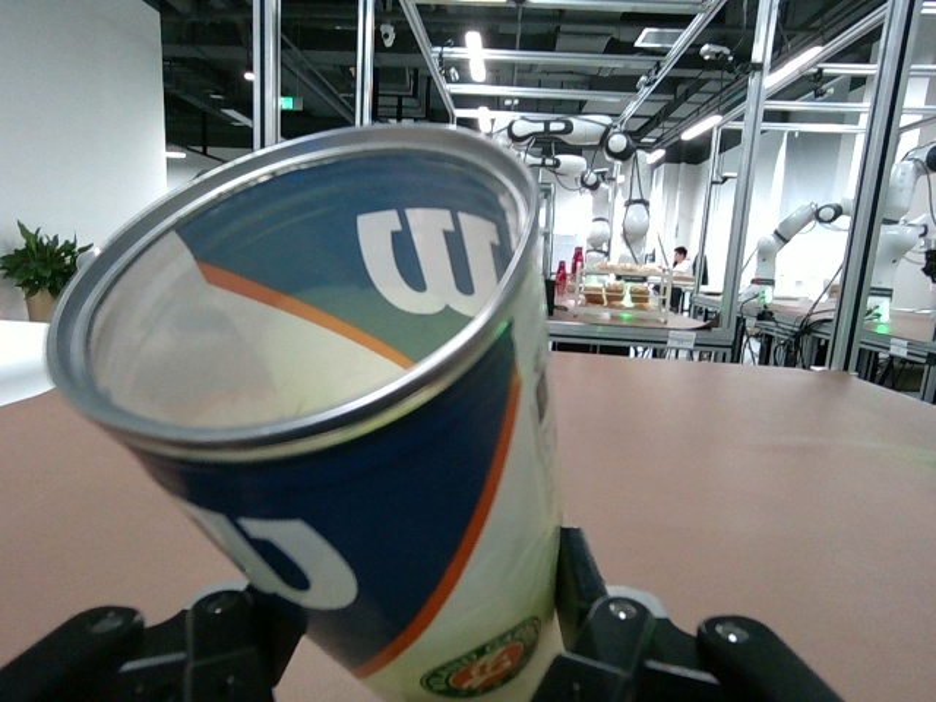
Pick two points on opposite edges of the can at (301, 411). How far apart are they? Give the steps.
Real span ≈ 10.4 cm
Endpoints: (284, 144), (317, 644)
Span in the image = √((317 − 284)² + (644 − 144)²) = 501 px
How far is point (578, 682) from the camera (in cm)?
8.5
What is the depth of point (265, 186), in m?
0.128
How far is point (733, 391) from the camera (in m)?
0.870
